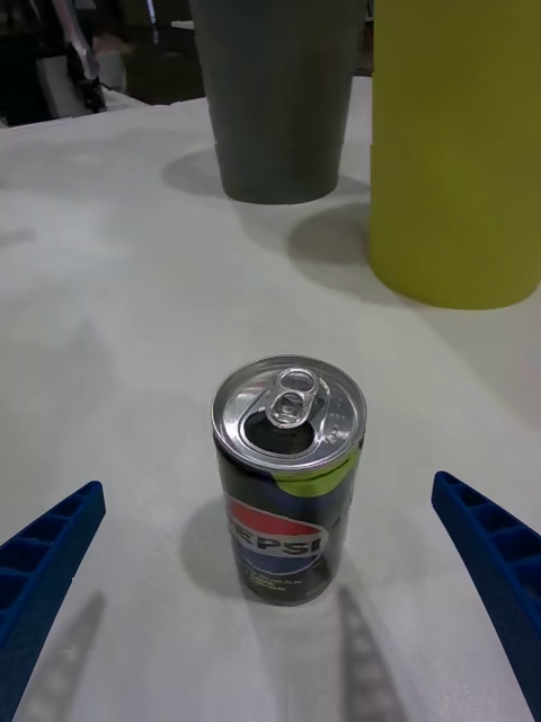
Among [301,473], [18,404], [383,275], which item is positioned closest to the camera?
[301,473]

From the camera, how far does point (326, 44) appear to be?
0.44 m

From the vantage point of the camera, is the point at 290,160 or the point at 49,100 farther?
the point at 49,100

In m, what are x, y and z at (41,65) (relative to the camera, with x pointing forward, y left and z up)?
(2.265, 1.163, 1.545)

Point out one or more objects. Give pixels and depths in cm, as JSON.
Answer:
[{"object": "can", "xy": [289, 478], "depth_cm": 13.2}]

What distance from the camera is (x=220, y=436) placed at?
141 millimetres

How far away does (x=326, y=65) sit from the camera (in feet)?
1.48

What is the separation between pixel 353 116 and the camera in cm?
86.1

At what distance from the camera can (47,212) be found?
54.2 cm

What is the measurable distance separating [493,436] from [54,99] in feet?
9.32

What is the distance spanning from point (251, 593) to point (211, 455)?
0.08 m

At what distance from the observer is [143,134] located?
808mm

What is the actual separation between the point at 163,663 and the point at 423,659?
106 mm

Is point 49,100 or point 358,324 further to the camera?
point 49,100

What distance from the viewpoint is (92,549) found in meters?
0.22

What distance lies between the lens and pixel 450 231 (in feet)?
1.06

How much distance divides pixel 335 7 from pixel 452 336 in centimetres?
34.3

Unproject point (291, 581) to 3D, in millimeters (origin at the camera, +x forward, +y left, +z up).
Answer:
(179, -10, -88)
